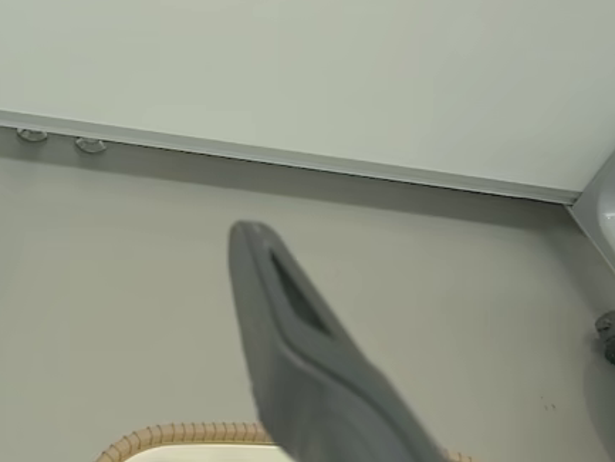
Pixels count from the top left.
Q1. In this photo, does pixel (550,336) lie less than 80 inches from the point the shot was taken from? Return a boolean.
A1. True

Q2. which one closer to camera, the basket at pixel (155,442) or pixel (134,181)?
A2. The basket at pixel (155,442)

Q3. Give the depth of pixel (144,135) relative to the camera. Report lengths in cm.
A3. 74.1 centimetres

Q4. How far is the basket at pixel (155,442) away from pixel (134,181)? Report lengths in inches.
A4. 17.4 inches

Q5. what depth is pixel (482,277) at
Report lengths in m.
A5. 0.884 metres

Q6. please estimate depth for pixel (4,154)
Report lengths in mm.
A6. 746 millimetres

